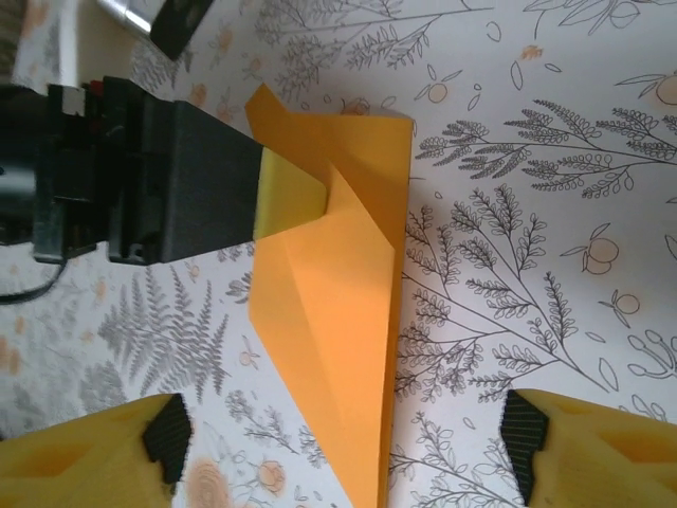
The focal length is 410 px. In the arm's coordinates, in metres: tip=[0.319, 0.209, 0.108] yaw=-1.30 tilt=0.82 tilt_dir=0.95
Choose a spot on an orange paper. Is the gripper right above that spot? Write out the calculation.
Orange paper: pixel (325, 277)
Spot straight below the gripper: (472, 368)
Offset right in the image ≈ -0.056 m
Offset up in the image ≈ 0.040 m
Image right, in the arm's axes = (cos(yaw), sin(yaw)) = (cos(-1.30), sin(-1.30)) = (0.267, -0.964)
Image up, in the arm's axes = (-sin(yaw), cos(yaw)) = (0.964, 0.267)
Move = offset right * image right + offset up * image up = -0.056 * (0.267, -0.964) + 0.040 * (0.964, 0.267) = (0.024, 0.065) m
Target = tip + move = (0.319, 0.209) + (0.024, 0.065) = (0.343, 0.274) m
Length of the move = sqrt(0.024^2 + 0.065^2) = 0.069 m
Lined up (within 0.02 m)? 0.069 >= 0.02, so no
